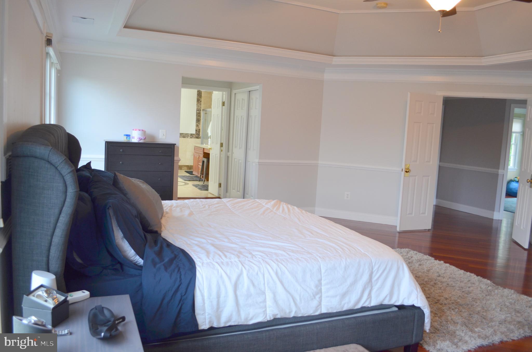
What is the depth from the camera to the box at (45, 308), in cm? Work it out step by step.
Edge pixels: (21, 305), (69, 305)
Actual size across the line of sight ≈ 18.0 cm
Apparent size = 69 - 21 = 48 px
Focal length ≈ 400 px
Depth = focal length × actual size / apparent size = 400 × 18.0 / 48 = 150.0 cm
